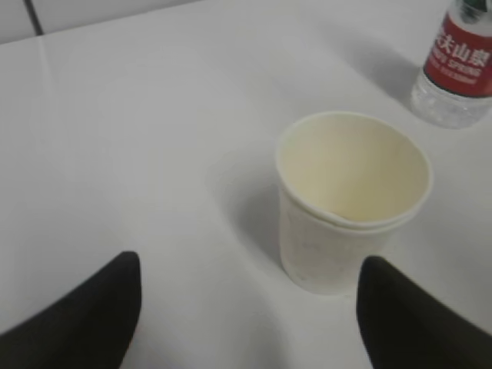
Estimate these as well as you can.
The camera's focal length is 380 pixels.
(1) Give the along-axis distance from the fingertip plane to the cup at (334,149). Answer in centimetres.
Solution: Approx. 8.9 centimeters.
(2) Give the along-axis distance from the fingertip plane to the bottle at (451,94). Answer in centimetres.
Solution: Approx. 18.0 centimeters.
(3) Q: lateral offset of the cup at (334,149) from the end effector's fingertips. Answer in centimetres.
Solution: Right 4.3 centimeters.
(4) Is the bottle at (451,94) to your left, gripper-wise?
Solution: No.
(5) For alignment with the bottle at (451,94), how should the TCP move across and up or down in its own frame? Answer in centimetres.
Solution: Right 14.7 centimeters; up 2.6 centimeters.
